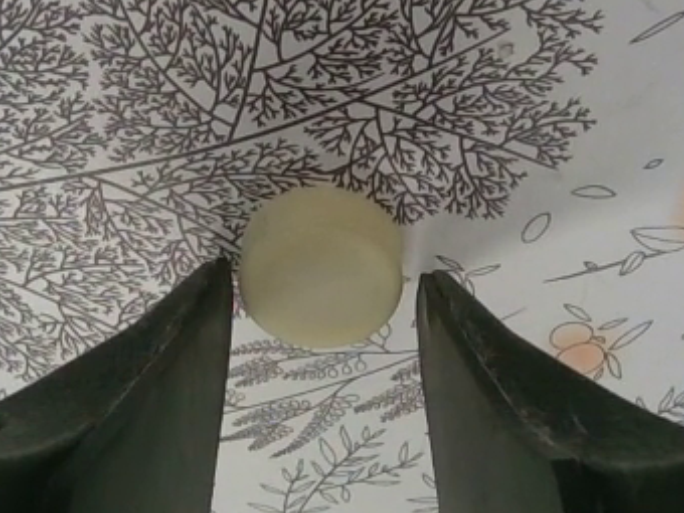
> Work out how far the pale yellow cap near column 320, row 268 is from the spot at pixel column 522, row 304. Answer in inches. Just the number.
1.8
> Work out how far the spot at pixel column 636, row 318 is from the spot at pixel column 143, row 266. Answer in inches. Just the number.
3.9
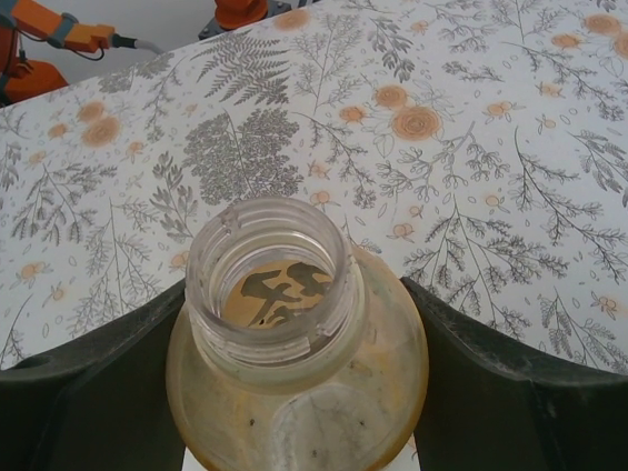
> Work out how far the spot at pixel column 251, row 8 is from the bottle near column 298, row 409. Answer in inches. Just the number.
22.3
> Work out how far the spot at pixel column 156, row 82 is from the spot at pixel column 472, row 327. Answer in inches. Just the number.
18.0
